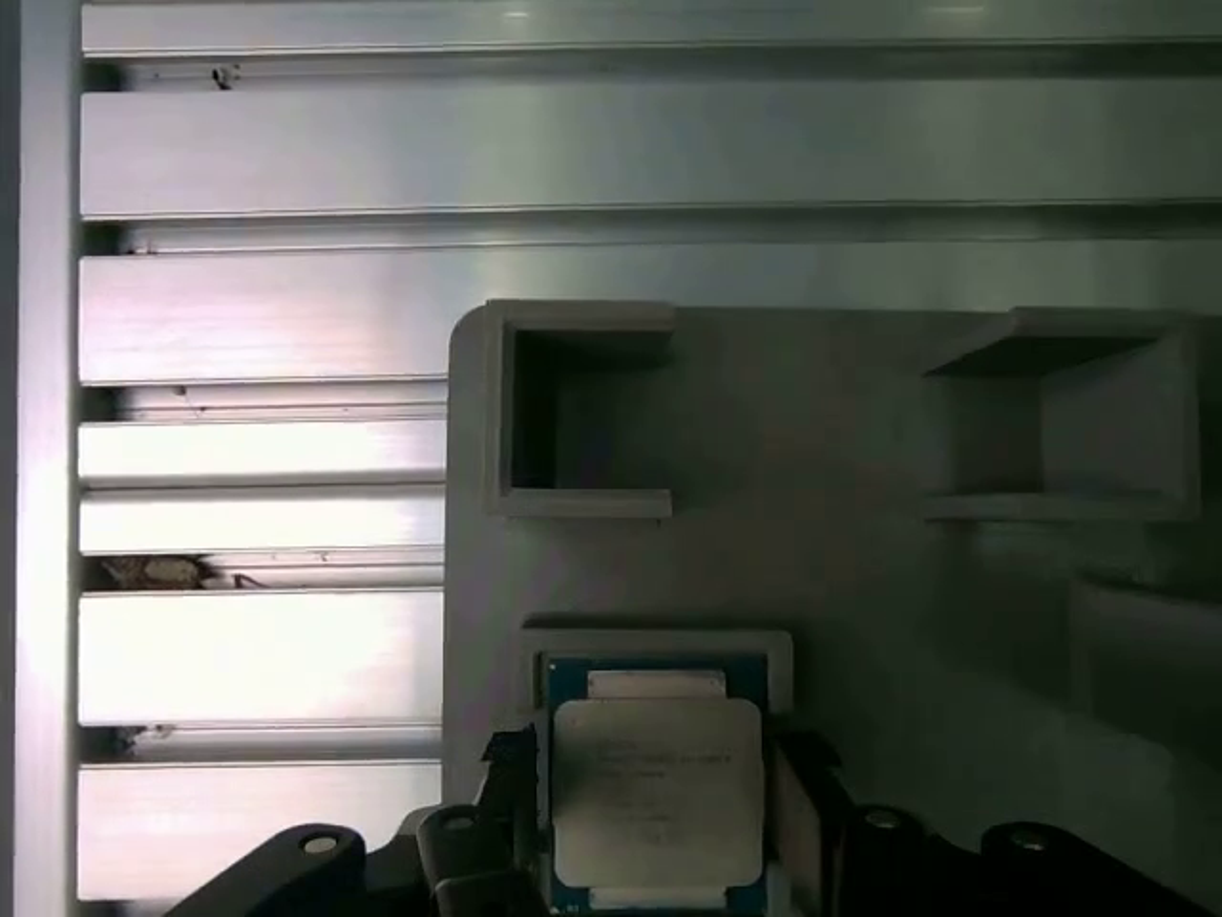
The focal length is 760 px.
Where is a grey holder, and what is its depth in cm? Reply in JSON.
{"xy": [1062, 409], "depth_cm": 16.2}
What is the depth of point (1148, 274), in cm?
17.7
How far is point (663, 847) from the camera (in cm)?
15.3
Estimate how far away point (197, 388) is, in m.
0.18
